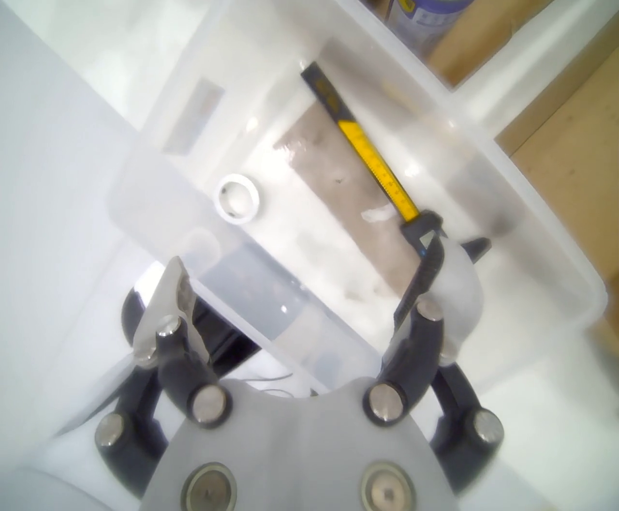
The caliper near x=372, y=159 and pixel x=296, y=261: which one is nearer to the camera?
The closer one is the caliper near x=372, y=159.
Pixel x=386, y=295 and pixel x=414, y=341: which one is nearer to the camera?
The closer one is pixel x=414, y=341.
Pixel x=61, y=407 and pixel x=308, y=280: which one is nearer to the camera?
The closer one is pixel x=308, y=280.
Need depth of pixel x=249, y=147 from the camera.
Roughly 22.7 cm from the viewpoint.
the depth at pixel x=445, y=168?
Maybe 20.6 cm.
